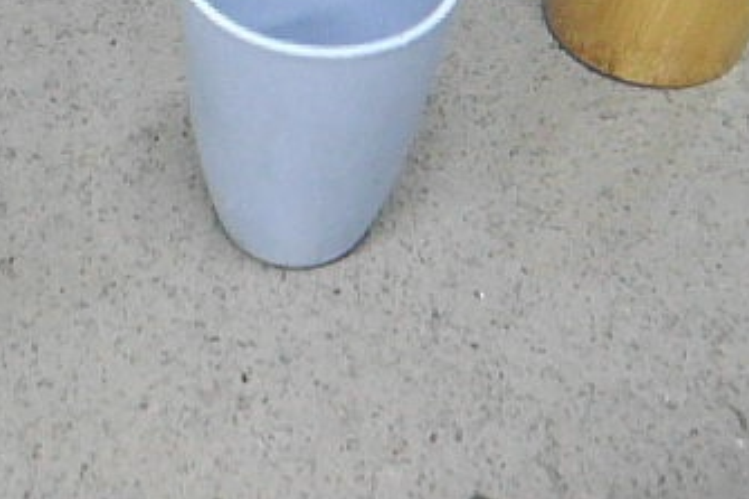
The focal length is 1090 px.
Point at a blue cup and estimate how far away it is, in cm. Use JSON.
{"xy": [323, 1], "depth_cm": 34.3}
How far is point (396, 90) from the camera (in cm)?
29.6
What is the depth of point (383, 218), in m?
0.388
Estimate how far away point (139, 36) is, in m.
0.432
